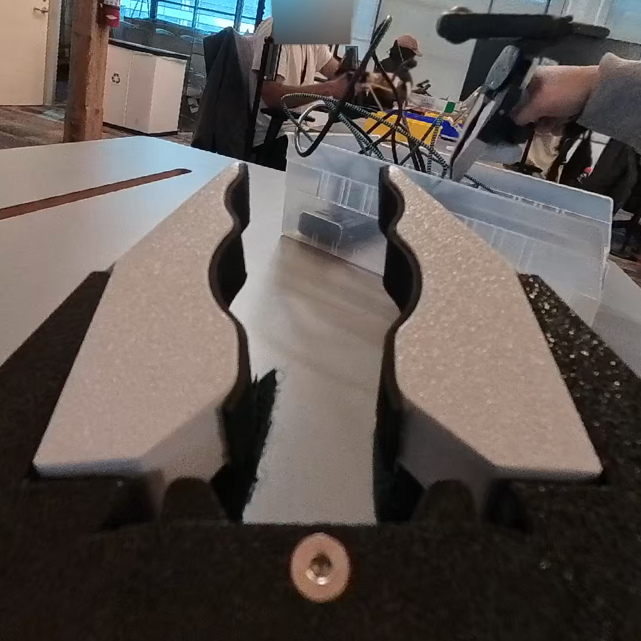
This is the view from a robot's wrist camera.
The spot at <351, 249> is less than 90 cm from camera, true?
Yep

What's the distance from my viewpoint to the spot at <45, 384>? I need it in centimeters. Just the number.
7.5

Of the spot at <432, 404> and the spot at <408, 246>, which one is farther from the camera?
spot at <408, 246>

